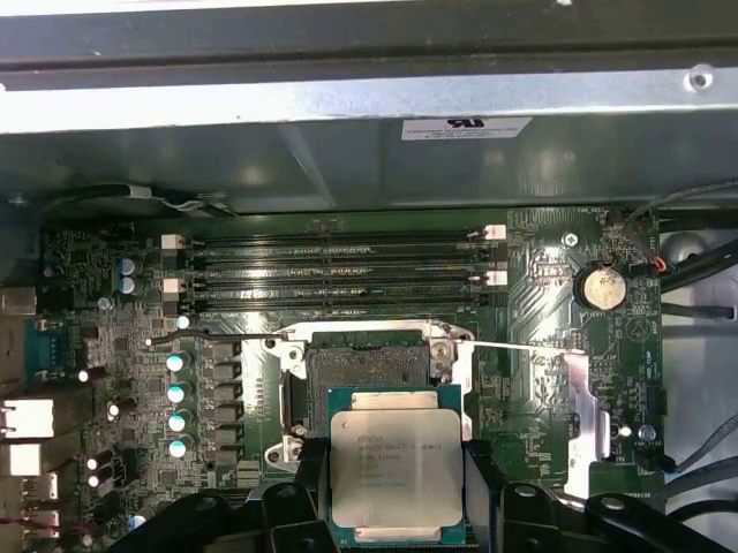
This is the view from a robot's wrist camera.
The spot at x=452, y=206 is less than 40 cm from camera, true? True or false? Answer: true
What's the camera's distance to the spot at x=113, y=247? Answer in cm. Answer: about 22.6 cm
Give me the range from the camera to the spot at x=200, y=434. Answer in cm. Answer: about 22.5 cm
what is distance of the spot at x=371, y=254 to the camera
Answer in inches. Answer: about 8.7 in
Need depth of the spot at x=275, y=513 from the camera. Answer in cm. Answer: about 10.1 cm
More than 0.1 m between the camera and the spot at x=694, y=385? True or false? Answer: true
